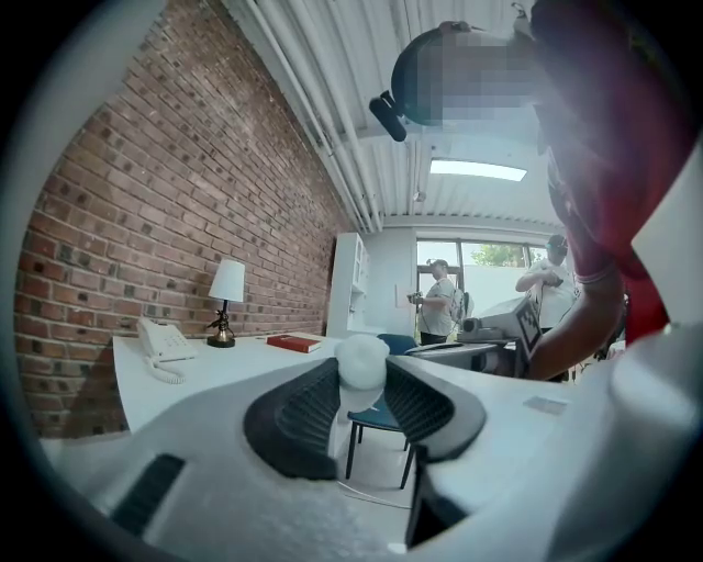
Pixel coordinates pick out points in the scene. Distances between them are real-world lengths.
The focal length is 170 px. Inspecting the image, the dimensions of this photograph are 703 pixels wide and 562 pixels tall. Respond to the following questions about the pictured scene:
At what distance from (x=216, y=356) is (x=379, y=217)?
305.6 cm

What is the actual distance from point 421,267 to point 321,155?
8.649ft

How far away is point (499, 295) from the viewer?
2.73 m

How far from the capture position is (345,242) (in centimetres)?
200.6

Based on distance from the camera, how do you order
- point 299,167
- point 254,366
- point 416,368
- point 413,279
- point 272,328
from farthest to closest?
point 413,279 → point 299,167 → point 272,328 → point 254,366 → point 416,368

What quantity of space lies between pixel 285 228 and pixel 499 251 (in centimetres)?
400.3

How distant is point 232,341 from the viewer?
0.64 m

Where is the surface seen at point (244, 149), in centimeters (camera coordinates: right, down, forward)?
(-65.4, -76.1, 72.1)

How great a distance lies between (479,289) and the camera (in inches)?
112.17

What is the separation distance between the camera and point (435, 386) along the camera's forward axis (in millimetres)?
65

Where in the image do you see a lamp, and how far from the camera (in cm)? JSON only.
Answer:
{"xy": [225, 295], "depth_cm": 59.2}

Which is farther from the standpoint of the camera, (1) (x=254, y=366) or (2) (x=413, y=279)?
(2) (x=413, y=279)

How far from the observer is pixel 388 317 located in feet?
9.26

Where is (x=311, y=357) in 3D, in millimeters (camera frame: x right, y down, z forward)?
(-204, 364, 711)

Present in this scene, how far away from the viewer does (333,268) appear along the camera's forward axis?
6.942 ft

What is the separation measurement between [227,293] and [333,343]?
2.369 ft

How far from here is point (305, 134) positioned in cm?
127.5

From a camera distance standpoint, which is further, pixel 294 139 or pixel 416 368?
pixel 294 139

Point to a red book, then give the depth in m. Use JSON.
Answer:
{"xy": [293, 343], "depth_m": 0.768}
